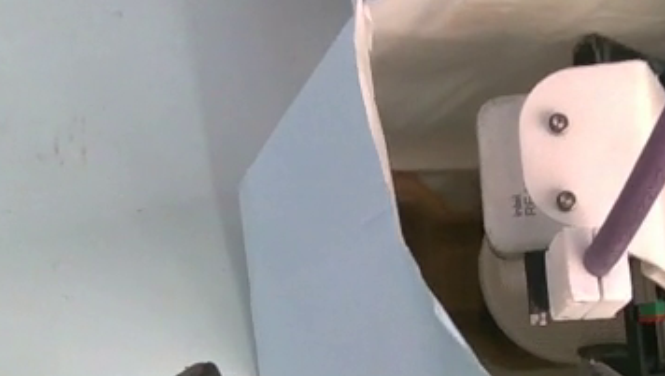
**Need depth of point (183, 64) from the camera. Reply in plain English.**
From the lens, point (183, 64) is about 48.5 cm away.

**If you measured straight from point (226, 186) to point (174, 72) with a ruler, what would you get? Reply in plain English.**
Measured point to point, point (226, 186) and point (174, 72) are 7.4 cm apart.

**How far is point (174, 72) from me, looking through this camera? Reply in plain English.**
In this image, the depth of point (174, 72) is roughly 48.2 cm.

